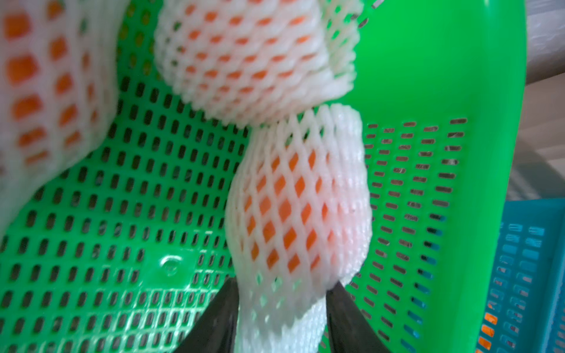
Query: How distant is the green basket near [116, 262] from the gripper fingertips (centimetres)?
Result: The distance separating the green basket near [116, 262] from the fingertips is 9.0cm.
